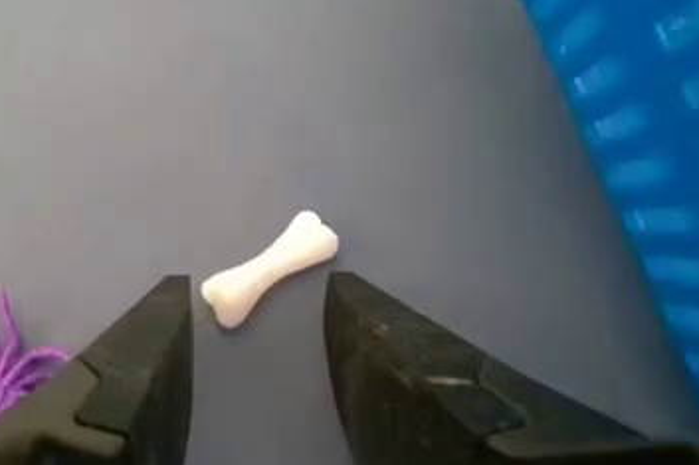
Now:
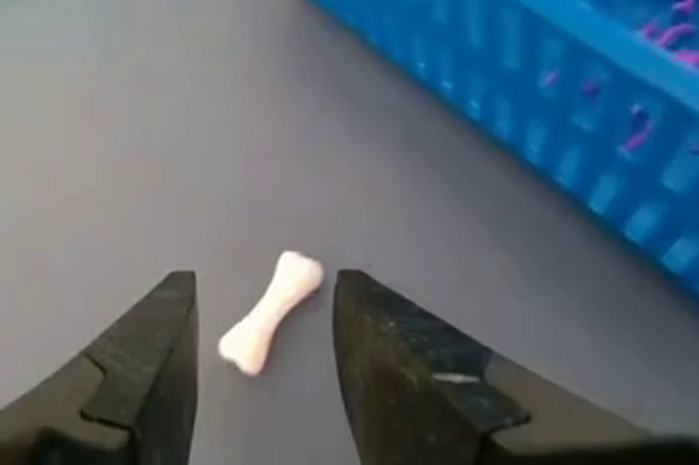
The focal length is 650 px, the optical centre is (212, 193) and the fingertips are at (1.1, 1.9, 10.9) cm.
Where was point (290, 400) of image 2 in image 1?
[273, 361]
